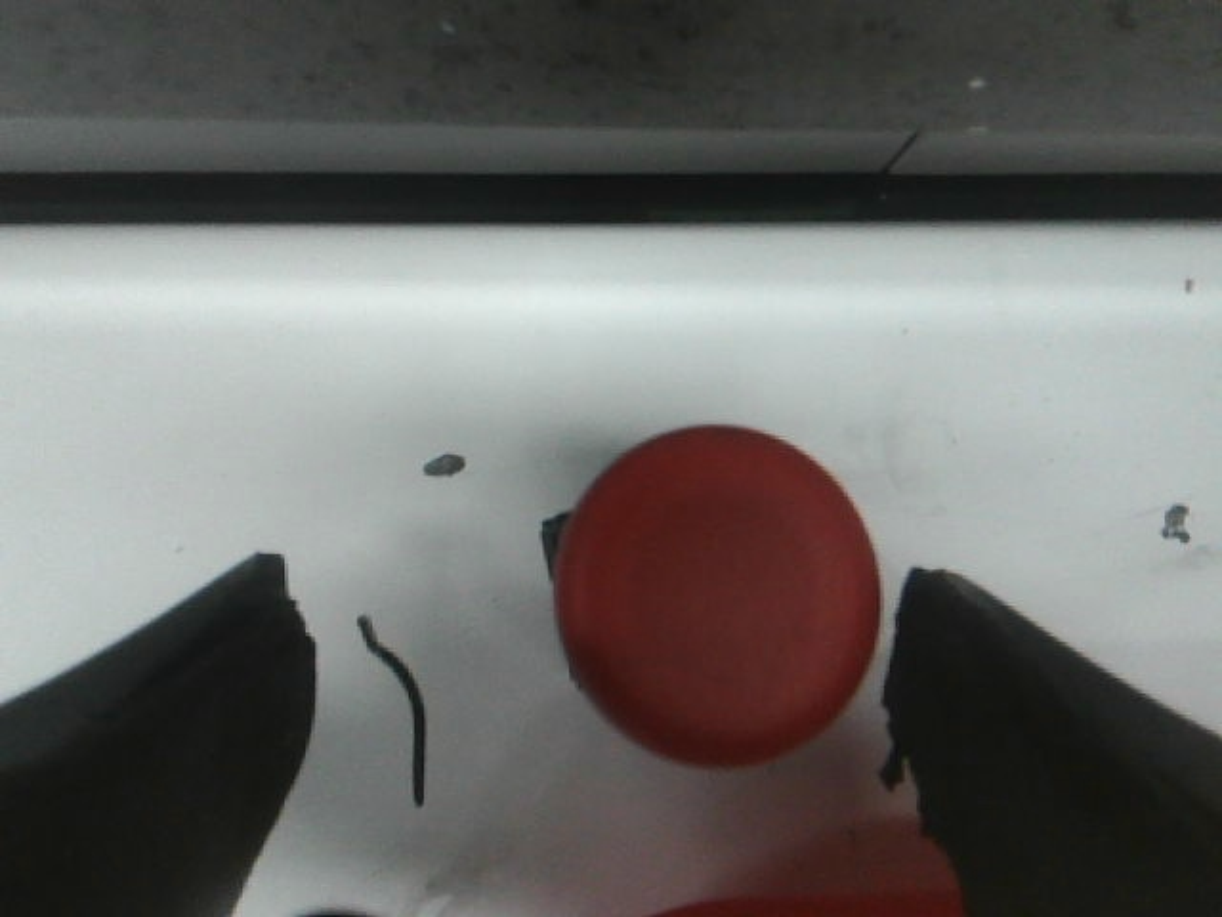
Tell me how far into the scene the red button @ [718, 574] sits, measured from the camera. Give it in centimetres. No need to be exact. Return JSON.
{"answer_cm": 11}
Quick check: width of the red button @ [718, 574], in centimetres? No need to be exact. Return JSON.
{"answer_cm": 4}
